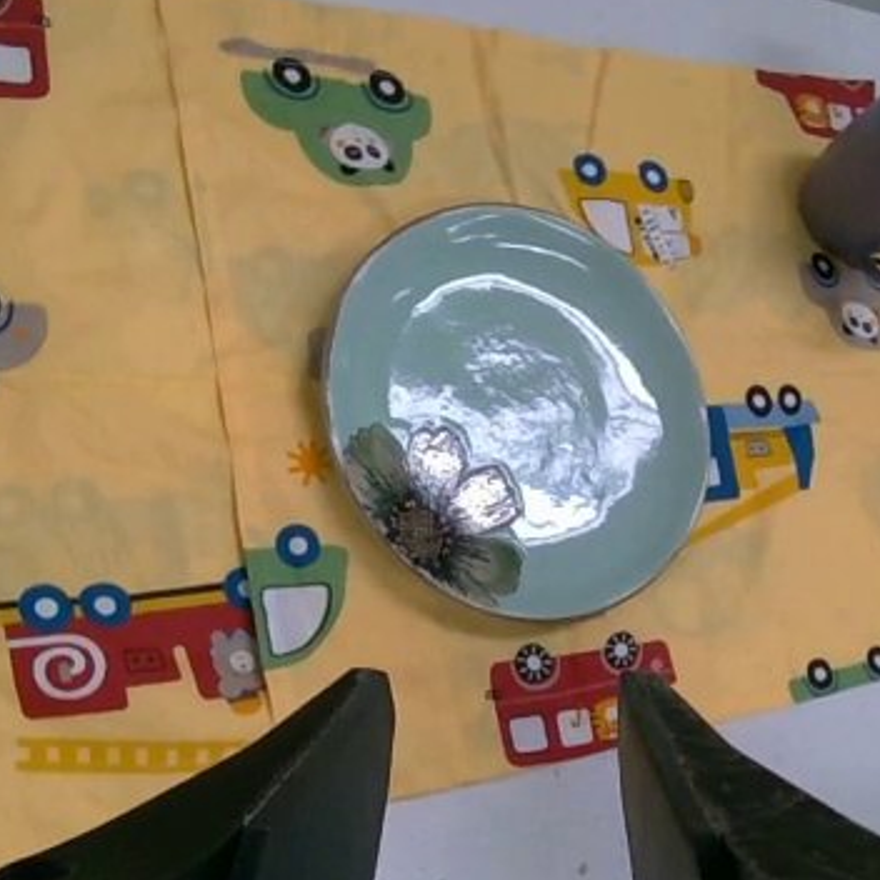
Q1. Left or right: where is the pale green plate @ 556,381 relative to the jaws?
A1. right

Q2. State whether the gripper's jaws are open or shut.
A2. open

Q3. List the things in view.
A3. A pale green plate with a flower design, a yellow cloth printed with cartoon vehicles, part of a dark grey object, a white surface and the gripper's two dark fingers.

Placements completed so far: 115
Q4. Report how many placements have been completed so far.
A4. 115 placements have been completed so far.

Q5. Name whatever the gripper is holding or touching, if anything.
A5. nothing

